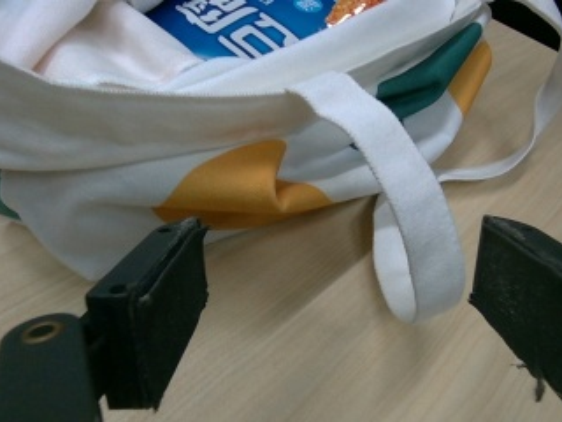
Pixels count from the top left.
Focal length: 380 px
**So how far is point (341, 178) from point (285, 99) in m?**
0.050 metres

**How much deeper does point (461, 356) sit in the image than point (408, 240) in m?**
0.061 metres

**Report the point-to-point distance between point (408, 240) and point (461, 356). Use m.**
0.100 metres

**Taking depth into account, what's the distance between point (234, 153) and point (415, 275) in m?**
0.082 metres

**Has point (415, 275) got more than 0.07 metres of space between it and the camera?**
Yes

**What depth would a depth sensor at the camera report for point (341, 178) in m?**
0.177 metres

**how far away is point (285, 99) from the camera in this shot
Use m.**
0.144 metres

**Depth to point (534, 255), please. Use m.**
0.075 metres

